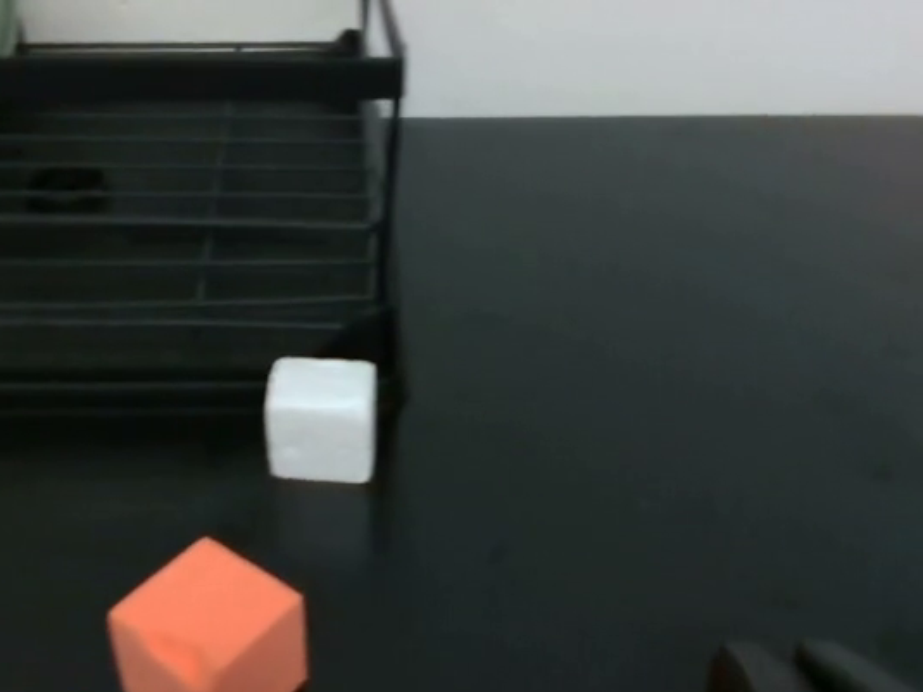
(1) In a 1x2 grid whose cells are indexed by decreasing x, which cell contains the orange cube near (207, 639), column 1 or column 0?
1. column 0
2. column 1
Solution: 2. column 1
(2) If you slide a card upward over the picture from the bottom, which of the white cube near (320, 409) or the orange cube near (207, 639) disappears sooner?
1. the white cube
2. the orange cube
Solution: 2. the orange cube
